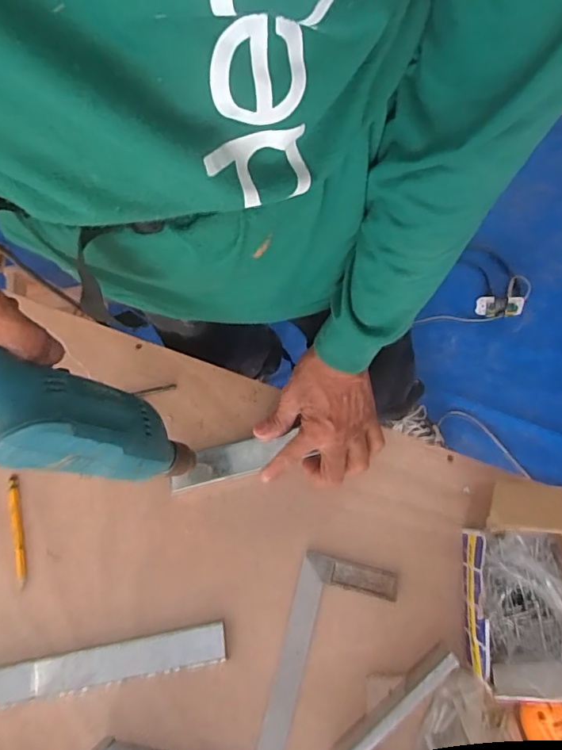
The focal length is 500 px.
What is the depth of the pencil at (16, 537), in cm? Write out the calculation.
Edge pixels: (11, 474), (22, 587)
True span across the line of sight ≈ 12.5 cm
Apparent span = √((22 − 11)² + (587 − 474)²) = 114 px
Distance = focal length × true span ÷ apparent span = 500 × 12.5 ÷ 114 = 54.8 cm
